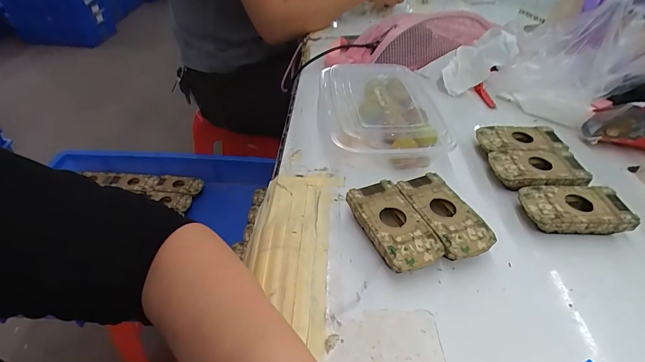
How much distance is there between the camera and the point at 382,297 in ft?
0.923

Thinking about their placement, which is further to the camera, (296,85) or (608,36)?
(296,85)

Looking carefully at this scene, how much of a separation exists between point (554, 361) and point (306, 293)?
186 mm

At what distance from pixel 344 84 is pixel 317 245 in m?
0.272

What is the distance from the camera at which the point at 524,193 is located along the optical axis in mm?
348

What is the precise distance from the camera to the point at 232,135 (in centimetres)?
100.9

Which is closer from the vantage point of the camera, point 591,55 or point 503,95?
point 591,55

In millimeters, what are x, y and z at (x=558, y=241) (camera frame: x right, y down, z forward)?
(227, 58, 330)

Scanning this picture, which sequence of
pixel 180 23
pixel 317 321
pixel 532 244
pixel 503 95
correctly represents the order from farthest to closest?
pixel 180 23 > pixel 503 95 > pixel 532 244 > pixel 317 321

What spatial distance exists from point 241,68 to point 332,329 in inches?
28.81

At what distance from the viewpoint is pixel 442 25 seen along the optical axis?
0.614 m

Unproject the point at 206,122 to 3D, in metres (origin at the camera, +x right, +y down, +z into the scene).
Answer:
(-0.334, -0.167, 0.988)

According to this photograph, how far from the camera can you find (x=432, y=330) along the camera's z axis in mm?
262

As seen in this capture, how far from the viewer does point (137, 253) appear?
0.932 ft

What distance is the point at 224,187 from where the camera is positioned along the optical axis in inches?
31.33

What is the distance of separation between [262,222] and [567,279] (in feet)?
0.915

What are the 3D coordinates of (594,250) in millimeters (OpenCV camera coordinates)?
(254, 65, 321)

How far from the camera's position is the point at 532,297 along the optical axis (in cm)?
28.5

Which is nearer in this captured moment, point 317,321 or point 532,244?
point 317,321

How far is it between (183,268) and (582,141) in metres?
0.511

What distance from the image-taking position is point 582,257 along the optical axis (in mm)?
316

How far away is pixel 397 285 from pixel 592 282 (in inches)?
6.73

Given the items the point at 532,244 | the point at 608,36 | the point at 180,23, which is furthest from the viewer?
the point at 180,23
